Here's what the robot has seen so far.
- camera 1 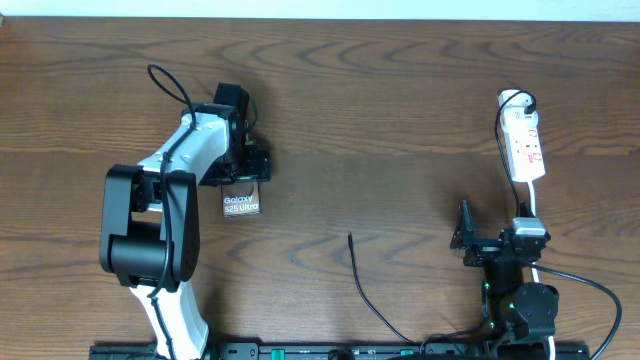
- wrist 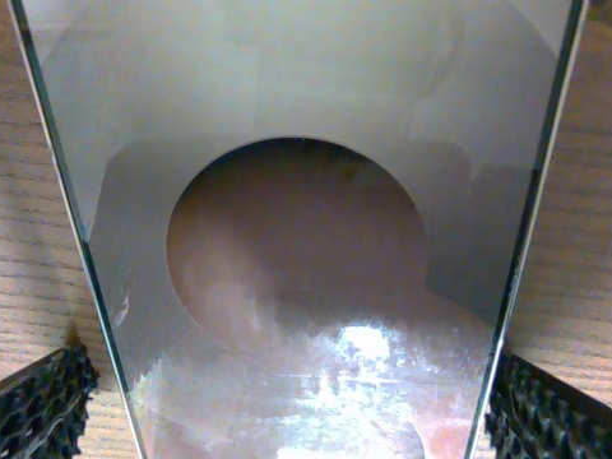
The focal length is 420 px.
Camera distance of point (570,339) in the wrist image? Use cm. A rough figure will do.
roughly 9 cm
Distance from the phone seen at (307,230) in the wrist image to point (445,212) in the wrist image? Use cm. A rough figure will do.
roughly 2 cm
